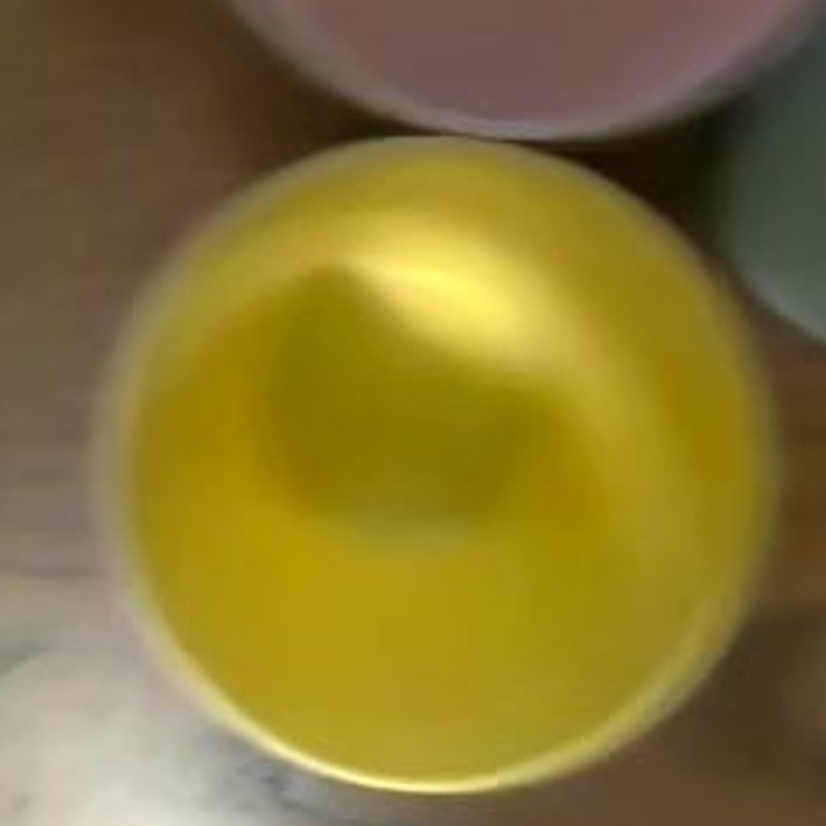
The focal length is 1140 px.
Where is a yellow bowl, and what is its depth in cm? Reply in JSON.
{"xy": [439, 428], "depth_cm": 21.0}
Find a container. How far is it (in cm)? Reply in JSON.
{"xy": [495, 29], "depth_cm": 12.1}
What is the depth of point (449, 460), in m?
0.21
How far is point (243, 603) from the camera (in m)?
0.17
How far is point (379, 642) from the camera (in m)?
0.18
